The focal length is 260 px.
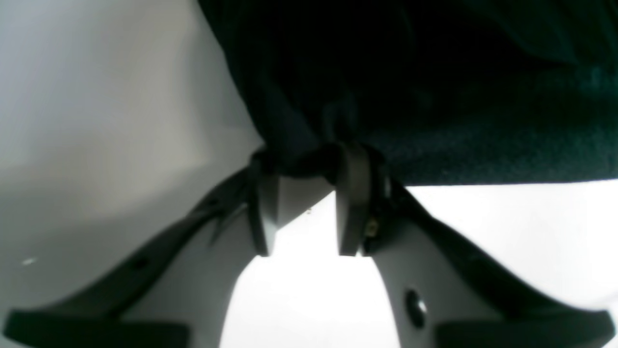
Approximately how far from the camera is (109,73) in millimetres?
128

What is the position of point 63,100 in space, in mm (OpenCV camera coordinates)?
(-124, -38, 128)

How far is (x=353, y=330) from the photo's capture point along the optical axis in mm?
118

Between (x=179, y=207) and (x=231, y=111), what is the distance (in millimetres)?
51

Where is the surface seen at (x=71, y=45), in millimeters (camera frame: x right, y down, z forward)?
(-123, -67, 131)

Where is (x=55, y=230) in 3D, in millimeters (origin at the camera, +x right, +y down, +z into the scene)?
(-128, 27, 127)

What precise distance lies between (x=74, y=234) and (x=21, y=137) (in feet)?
0.186

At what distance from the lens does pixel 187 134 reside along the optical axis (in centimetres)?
12.5

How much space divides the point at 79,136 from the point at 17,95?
0.143ft

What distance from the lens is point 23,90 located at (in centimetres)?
13.1

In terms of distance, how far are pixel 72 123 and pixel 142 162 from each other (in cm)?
4.2

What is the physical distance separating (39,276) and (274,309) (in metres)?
0.120

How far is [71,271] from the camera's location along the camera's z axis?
0.127 metres

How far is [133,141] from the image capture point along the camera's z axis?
0.125 m

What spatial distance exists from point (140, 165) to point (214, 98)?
47mm

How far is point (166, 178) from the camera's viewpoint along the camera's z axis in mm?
124

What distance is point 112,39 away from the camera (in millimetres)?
130

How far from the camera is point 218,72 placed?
0.411 feet
